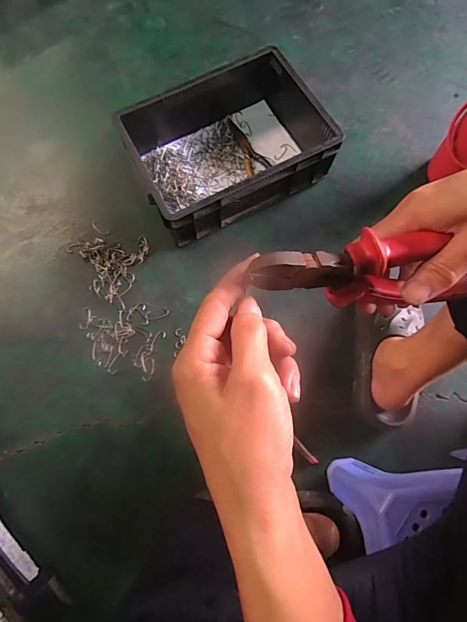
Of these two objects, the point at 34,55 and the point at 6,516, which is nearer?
the point at 6,516

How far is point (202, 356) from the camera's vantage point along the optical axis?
19.6 centimetres

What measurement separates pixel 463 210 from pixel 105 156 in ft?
2.37

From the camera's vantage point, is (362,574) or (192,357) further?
(362,574)

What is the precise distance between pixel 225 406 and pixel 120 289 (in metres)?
0.54

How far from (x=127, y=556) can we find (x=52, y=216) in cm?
60.5

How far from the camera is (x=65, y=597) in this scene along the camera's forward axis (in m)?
0.53

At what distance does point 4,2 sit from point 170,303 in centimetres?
89.5

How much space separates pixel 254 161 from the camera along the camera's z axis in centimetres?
72.9

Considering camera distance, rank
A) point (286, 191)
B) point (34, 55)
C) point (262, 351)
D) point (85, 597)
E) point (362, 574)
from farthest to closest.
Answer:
point (34, 55) > point (286, 191) > point (85, 597) > point (362, 574) > point (262, 351)

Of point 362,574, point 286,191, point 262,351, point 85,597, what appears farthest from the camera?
point 286,191

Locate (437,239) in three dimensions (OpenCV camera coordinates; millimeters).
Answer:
(119, -43, 225)

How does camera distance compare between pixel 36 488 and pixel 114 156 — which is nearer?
pixel 36 488

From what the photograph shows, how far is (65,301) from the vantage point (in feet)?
2.17

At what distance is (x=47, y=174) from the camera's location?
734mm

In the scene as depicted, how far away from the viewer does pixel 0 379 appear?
0.62m

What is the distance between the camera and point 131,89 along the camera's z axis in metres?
0.81

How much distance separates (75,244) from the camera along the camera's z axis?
2.264 feet

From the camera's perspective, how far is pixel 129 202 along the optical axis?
0.73 metres

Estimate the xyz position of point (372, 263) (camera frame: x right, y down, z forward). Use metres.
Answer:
(0.078, -0.028, 0.216)

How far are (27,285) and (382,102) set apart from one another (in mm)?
808

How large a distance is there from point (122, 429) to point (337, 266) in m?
0.51

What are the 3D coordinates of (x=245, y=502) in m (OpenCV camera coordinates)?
(0.004, 0.085, 0.169)
